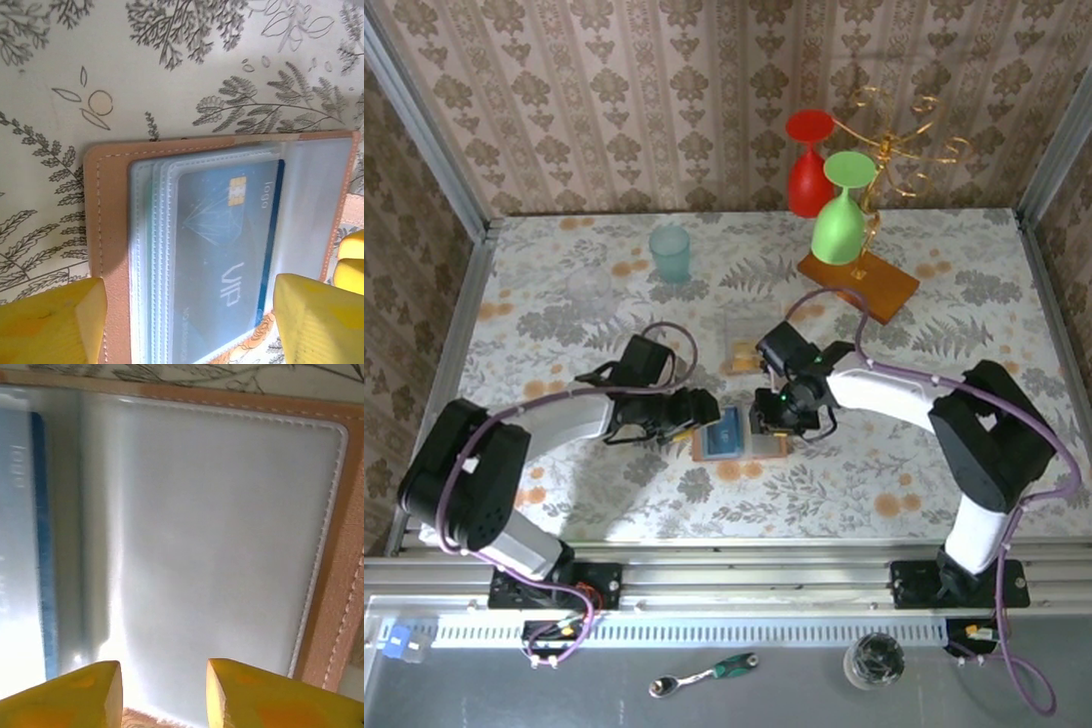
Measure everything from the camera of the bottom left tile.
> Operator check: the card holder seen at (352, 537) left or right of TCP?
Should be right.
